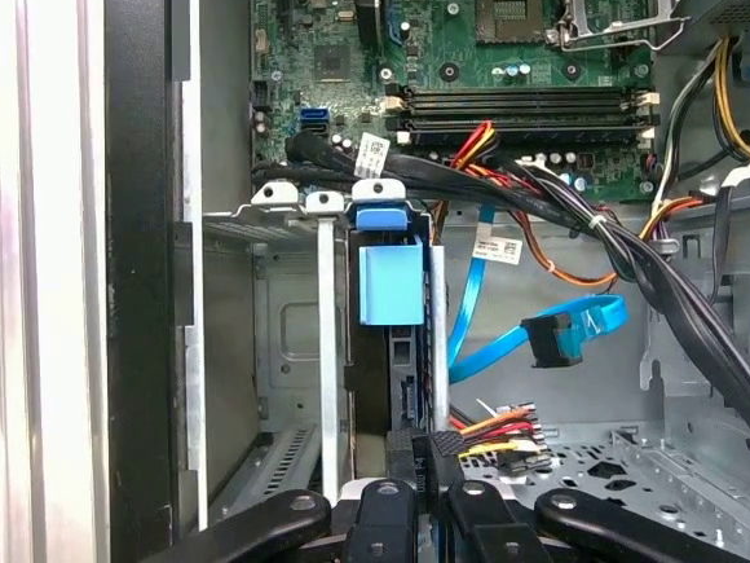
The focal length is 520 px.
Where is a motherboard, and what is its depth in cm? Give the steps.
Position in the image: (401, 42)
Edge pixels: (252, 71), (651, 71)
Span in pixels = 651 - 252 = 399 px
Physical span: about 24.3 cm
Distance = focal length * physical span / span in pixels = 520 * 24.3 / 399 = 31.7 cm
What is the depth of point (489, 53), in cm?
31.3
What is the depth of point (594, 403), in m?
0.323
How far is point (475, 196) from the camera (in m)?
0.247
